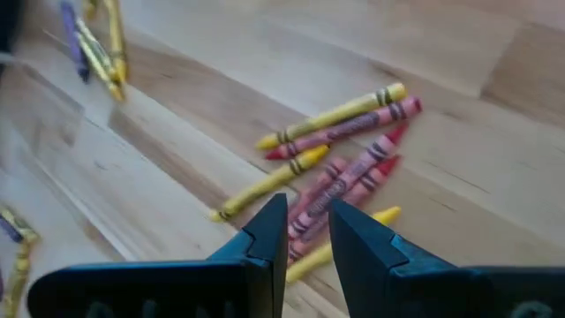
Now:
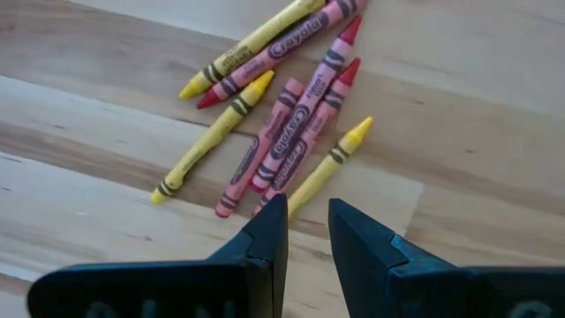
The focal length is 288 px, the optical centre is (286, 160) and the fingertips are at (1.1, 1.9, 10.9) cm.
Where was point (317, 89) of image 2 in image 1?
[357, 170]
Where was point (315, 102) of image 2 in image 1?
[352, 180]
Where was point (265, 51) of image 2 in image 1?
[325, 131]
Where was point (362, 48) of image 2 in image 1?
[404, 148]
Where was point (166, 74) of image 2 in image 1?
[251, 128]
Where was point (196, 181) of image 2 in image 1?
[246, 214]
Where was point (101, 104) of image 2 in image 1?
[204, 137]
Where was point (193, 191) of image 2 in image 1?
[241, 221]
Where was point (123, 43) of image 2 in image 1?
[233, 101]
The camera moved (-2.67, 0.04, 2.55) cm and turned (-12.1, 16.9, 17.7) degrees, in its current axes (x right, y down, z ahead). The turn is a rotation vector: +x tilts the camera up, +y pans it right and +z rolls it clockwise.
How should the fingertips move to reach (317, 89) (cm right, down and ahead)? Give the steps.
Match in image 1: (357, 170)
Lens distortion: small
Corrected for the turn = (357, 170) rotated by (12.1, -16.9, -17.7) degrees = (262, 101)
Disparity in x = 262 − 317 = -55 px
Pixels from centre = 262 − 286 = -24 px
Depth = (focal length × move right − pixels from centre × move ahead) / disparity = (288 × (-2.67) − (-24) × 2.55) / (-55) = (-768.96 − (-61.2)) / (-55) = -707.76 / (-55) = 12.9 cm
Right of the camera = (x − centre x) × depth / focal length = (317 − 286) × 12.9 / 288 = 1.4 cm
Down from the camera = (y − centre y) × depth / focal length = (89 − 160) × 12.9 / 288 = -3.2 cm
From the fingertips = (right, down, depth) − fingertips = (1.4, -3.2, 12.9) − (1.1, 1.9, 10.9) = (0.3, -5.1, 2.0) cm
Would closing now pinch that exact spot? no
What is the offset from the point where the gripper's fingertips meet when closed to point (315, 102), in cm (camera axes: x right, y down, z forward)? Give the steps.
Match in image 1: (352, 180)
Lens distortion: small
Corrected for the turn = (352, 180) rotated by (12.1, -16.9, -17.7) degrees = (261, 112)
Disparity in x = 261 − 315 = -54 px
Pixels from centre = 261 − 286 = -25 px
Depth = (focal length × move right − pixels from centre × move ahead) / disparity = (288 × (-2.67) − (-25) × 2.55) / (-54) = (-768.96 − (-63.75)) / (-54) = -705.21 / (-54) = 13.1 cm
Right of the camera = (x − centre x) × depth / focal length = (315 − 286) × 13.1 / 288 = 1.3 cm
Down from the camera = (y − centre y) × depth / focal length = (102 − 160) × 13.1 / 288 = -2.6 cm
From the fingertips = (right, down, depth) − fingertips = (1.3, -2.6, 13.1) − (1.1, 1.9, 10.9) = (0.2, -4.5, 2.2) cm
Would closing now pinch that exact spot? no
